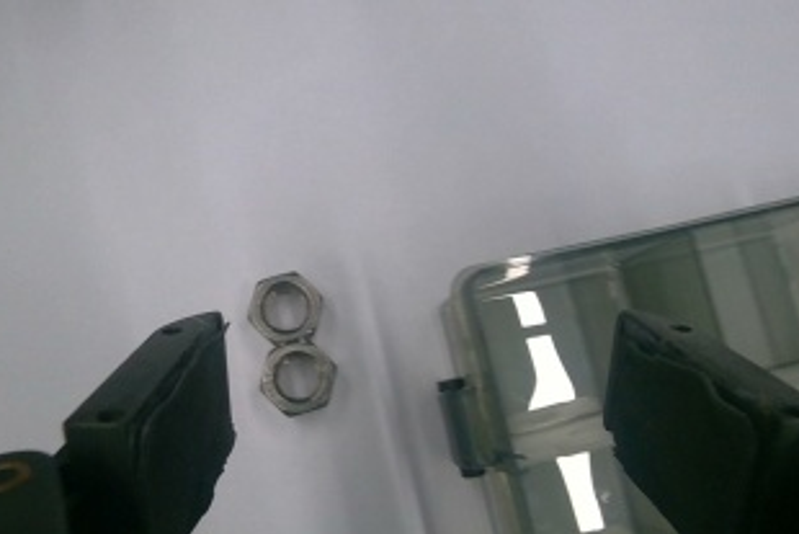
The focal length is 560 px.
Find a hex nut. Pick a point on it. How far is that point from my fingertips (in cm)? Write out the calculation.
Where the fingertips would meet: pixel (411, 352), depth ≈ 11.2 cm
Hex nut: pixel (289, 406), depth ≈ 16.1 cm
Forward = object depth - fingertip depth = 16.1 - 11.2 = 4.9 cm
Right of the fingertips ≈ -3.1 cm
Down from the fingertips ≈ 1.9 cm
Straight-line distance = sqrt(forward^2 + right^2 + down^2) = sqrt(4.9^2 + (-3.1)^2 + 1.9^2) = 6.1 cm
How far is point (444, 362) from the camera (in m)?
0.18
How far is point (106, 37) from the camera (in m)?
0.18
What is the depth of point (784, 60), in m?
0.20
